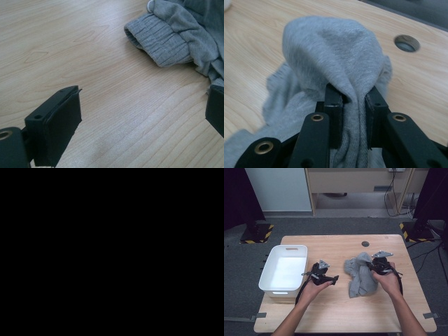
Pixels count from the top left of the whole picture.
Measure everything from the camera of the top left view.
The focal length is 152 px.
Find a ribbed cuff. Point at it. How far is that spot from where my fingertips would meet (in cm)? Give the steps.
Where the fingertips would meet: at (140, 94), depth ~ 11.4 cm
Ribbed cuff: at (164, 42), depth ~ 19.0 cm
Forward = object depth - fingertip depth = 19.0 - 11.4 = 7.6 cm
Right of the fingertips ~ 3.7 cm
Down from the fingertips ~ -5.9 cm
Total distance = sqrt(forward**2 + right**2 + down**2) = sqrt(7.6**2 + 3.7**2 + (-5.9)**2) = 10.3 cm
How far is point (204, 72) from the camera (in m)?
0.190
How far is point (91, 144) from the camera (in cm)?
14.6
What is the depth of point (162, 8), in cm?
19.7
